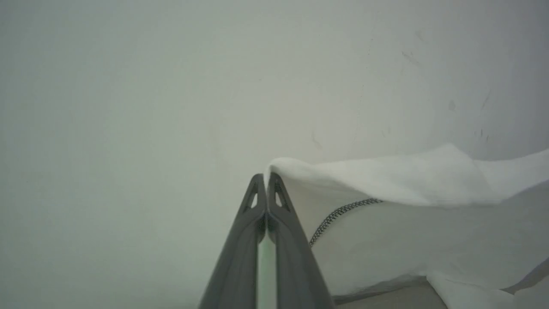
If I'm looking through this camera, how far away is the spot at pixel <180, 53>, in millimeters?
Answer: 217
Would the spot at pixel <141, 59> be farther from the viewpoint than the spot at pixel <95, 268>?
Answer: No.
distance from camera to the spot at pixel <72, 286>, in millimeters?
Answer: 338
